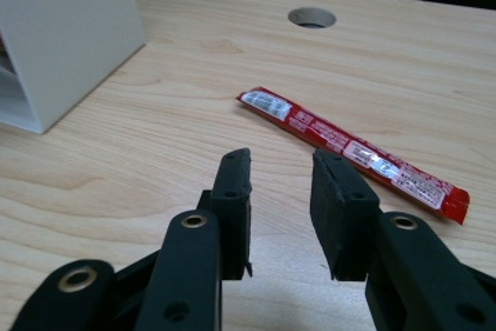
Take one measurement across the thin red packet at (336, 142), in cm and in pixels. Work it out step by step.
Actual size ~ 14.5 cm
Endpoints: (242, 94), (466, 210)
Size in the image = sqrt((466 - 242)**2 + (210 - 94)**2) = 252 px
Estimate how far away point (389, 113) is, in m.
0.21
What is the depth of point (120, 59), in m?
0.24
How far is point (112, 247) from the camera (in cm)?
14.5
